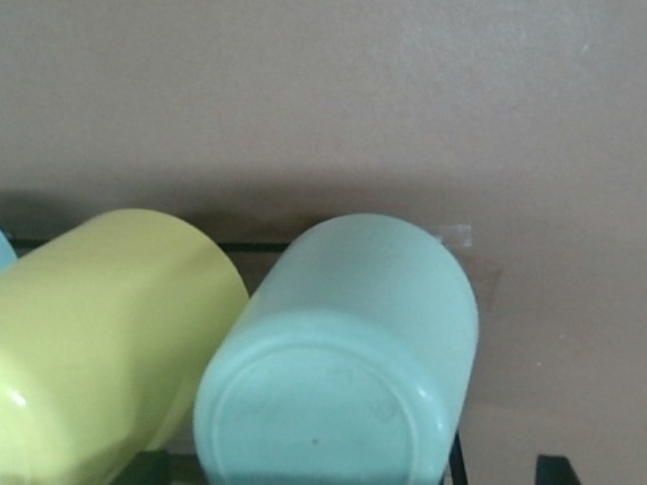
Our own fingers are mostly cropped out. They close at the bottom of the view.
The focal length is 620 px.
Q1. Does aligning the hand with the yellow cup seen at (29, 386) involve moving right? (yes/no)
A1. no

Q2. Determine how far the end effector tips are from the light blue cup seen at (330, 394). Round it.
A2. ~0.04 meters

